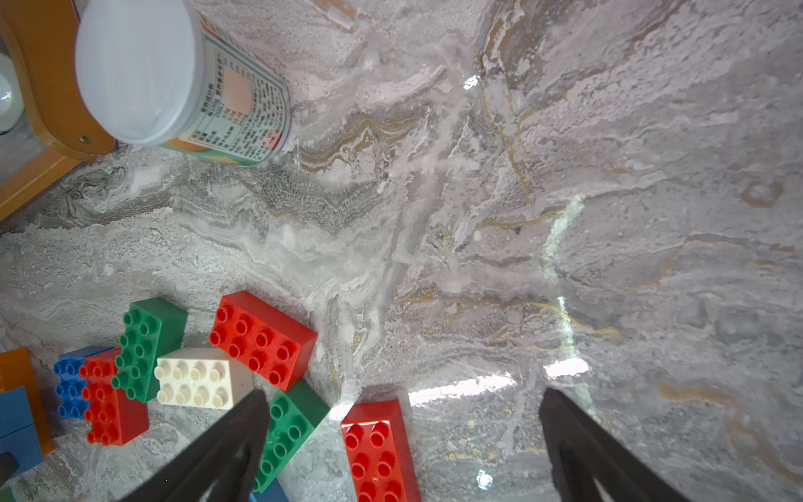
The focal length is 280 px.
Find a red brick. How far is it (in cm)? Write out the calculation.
Location: (378, 452)
Endpoints: (348, 461), (409, 448)
Size in pixels = √((409 − 348)² + (461 − 448)²) = 62 px
Actual size ≈ 3.6 cm
Depth = focal length × actual size / size in pixels = 280 × 3.6 / 62 = 16.3 cm
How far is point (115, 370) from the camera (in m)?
0.213
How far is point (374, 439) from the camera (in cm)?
15.9
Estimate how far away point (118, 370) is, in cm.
21.2
